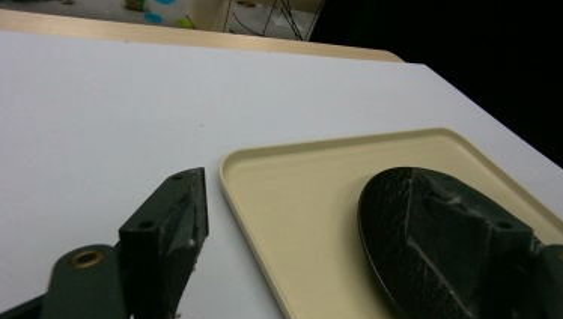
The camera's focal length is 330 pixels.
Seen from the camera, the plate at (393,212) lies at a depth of 29.5 cm.
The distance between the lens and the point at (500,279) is 6.8 cm.
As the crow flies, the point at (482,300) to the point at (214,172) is 24.0 cm.
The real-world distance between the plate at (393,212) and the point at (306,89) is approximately 22.8 cm.
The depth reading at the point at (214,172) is 28.6 cm.
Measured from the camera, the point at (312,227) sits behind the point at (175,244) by 19.9 cm.
